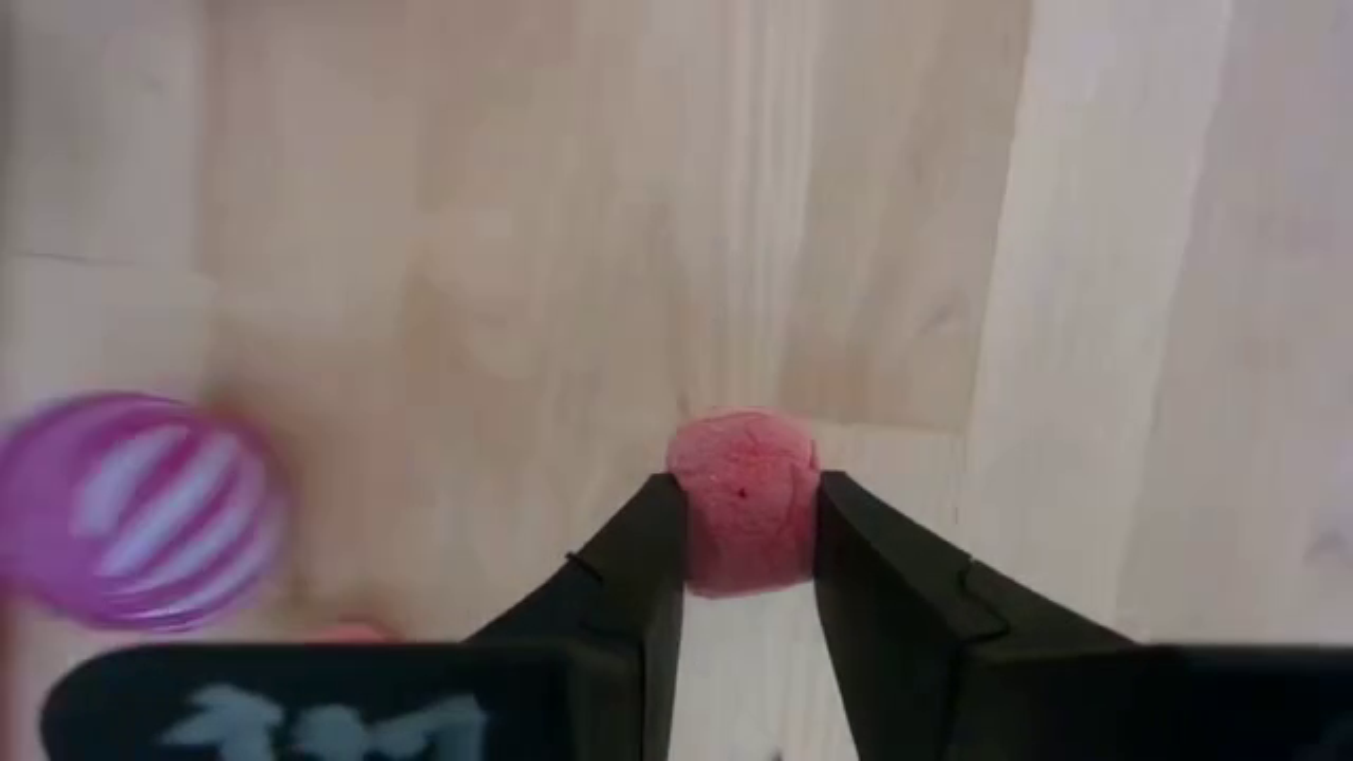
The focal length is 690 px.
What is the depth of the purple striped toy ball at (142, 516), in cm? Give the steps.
Real size ≈ 4.5 cm
Edges: (142, 396), (142, 628)
Apparent size = 628 - 396 = 232 px
Distance = focal length · real size / apparent size = 690 · 4.5 / 232 = 13.4 cm
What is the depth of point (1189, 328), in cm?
16.8
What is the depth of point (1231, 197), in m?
0.164
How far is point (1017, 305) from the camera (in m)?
0.167
